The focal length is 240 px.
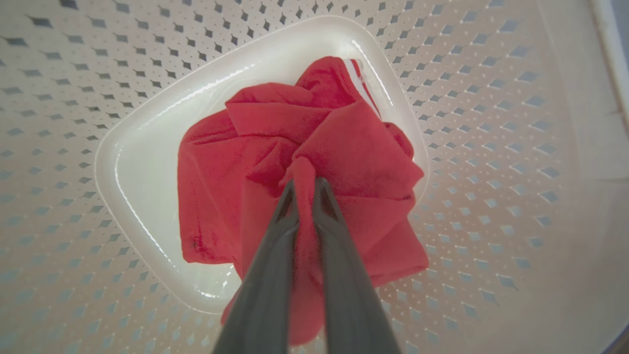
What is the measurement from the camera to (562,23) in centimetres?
9.7

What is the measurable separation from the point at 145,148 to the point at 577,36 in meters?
0.277

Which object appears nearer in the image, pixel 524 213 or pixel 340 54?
pixel 524 213

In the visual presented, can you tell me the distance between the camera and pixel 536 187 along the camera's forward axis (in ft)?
0.448

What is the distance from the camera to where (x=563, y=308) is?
0.107m

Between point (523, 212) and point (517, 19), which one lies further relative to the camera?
point (523, 212)

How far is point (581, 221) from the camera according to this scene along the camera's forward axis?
0.116 meters

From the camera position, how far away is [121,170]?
0.193m

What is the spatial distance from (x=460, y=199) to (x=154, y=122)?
254mm

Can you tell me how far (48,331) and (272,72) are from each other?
0.692ft

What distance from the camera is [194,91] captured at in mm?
196

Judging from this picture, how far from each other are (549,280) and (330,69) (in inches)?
7.20

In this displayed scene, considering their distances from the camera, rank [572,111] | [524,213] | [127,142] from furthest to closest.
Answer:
[127,142] → [524,213] → [572,111]

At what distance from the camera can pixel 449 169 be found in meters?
0.199

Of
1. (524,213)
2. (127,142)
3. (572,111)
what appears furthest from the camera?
(127,142)

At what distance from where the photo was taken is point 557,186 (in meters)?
0.125

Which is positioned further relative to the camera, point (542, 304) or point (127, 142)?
point (127, 142)

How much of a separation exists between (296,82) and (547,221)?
19.0 cm

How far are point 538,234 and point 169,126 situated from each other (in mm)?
267

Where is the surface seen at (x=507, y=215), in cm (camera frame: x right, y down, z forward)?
(12.5, 2.9, 15.2)

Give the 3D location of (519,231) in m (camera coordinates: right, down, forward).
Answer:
(0.125, 0.037, 0.142)

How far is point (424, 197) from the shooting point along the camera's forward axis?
21.5cm

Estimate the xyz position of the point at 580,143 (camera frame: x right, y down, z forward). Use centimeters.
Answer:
(12.9, -1.3, 11.0)
